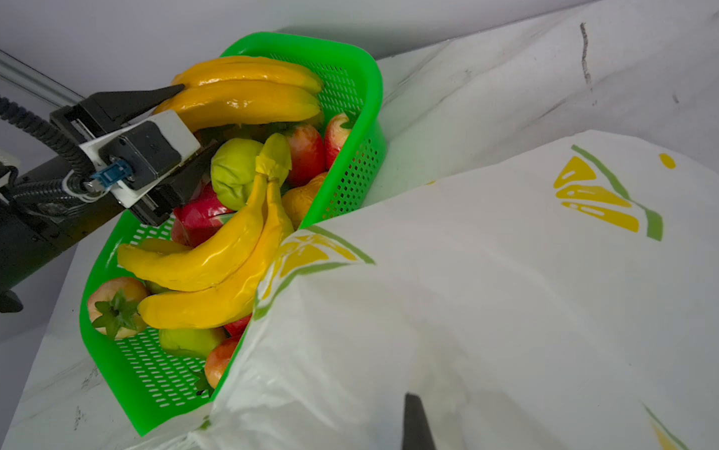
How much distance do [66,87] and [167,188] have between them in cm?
53.9

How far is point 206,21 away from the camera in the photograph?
47.2 cm

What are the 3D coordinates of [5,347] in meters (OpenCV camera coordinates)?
(-0.568, 0.185, 0.615)

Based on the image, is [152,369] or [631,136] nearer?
[631,136]

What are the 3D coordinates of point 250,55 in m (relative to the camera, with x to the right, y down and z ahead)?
(-0.129, -0.193, 0.422)

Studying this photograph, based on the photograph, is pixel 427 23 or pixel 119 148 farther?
pixel 427 23

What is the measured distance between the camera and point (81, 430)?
0.504 meters

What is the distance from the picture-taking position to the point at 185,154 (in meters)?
0.254

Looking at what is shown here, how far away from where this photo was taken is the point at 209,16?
0.464 meters

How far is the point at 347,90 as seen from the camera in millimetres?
365

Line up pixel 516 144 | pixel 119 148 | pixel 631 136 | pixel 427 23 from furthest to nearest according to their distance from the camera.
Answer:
pixel 427 23 → pixel 516 144 → pixel 631 136 → pixel 119 148

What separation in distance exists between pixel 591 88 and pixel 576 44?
5.3 cm

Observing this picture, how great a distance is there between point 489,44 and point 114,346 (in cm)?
50.4

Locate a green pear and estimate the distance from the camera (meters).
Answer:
(232, 174), 0.315 meters

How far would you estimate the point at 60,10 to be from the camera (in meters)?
0.508

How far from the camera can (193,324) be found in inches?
12.72

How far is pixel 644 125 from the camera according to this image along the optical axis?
0.869 ft

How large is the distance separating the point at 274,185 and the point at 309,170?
0.059 meters
